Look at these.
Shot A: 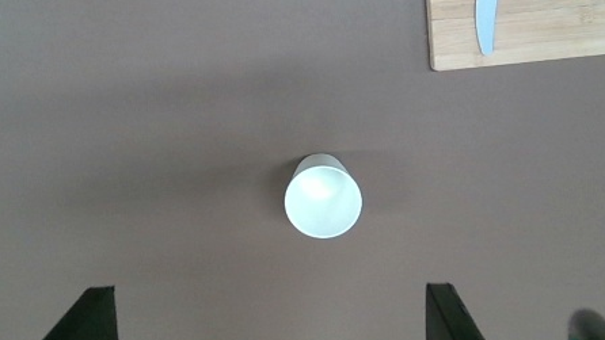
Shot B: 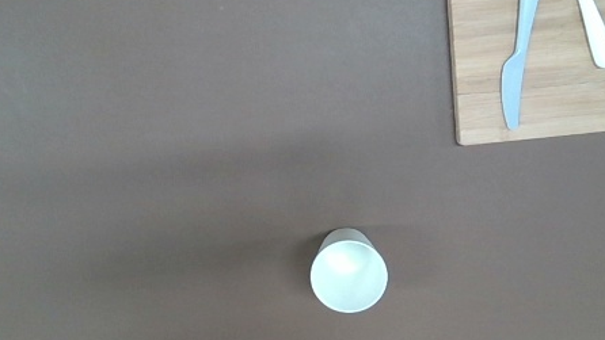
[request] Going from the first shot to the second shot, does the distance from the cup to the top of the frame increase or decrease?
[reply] increase
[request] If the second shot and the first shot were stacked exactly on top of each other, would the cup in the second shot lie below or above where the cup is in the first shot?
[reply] below
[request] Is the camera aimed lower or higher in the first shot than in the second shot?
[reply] lower
